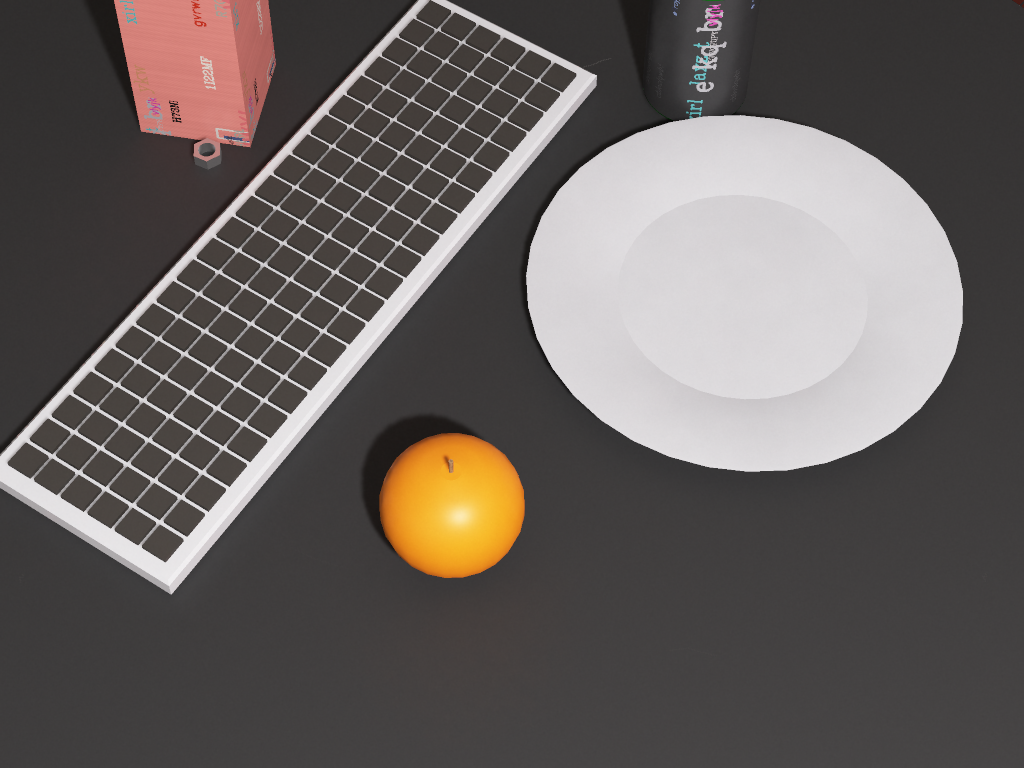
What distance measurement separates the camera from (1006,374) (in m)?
1.287

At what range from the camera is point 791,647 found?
1191mm

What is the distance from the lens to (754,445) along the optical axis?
49.02 inches

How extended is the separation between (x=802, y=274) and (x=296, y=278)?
0.986ft

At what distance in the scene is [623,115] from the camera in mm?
1391

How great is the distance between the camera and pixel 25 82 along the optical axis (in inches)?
55.16

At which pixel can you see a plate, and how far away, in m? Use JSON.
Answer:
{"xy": [744, 293], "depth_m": 1.312}

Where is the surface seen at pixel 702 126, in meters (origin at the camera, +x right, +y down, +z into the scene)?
(0.118, -0.159, 1.369)

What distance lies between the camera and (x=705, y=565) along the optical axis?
1217mm

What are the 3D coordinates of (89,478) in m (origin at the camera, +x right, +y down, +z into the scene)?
(-0.234, 0.052, 1.228)

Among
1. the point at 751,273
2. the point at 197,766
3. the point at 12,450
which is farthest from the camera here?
the point at 751,273

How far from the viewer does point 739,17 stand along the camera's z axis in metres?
1.306

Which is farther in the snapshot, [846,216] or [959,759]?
[846,216]

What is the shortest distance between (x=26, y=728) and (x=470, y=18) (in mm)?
537

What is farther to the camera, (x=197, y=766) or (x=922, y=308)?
(x=922, y=308)

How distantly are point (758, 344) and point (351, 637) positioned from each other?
0.298 m

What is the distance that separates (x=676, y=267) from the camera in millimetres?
1322

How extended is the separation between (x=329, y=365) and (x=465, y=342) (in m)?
0.084
